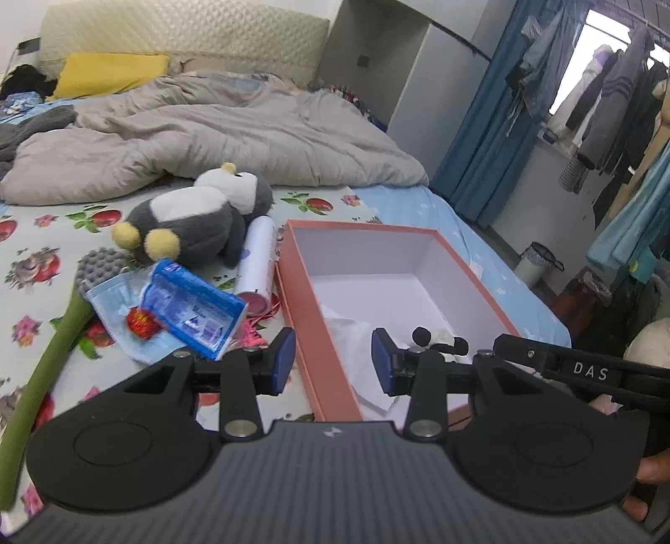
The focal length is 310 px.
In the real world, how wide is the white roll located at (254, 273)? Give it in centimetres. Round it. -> 5 centimetres
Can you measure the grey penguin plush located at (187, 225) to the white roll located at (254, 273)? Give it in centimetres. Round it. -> 12 centimetres
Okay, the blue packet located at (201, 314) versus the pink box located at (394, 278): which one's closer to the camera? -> The blue packet
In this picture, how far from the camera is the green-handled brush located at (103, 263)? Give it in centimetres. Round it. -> 38 centimetres
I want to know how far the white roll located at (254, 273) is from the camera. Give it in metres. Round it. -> 0.46 metres
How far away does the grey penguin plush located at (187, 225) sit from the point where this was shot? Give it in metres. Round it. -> 0.42 metres
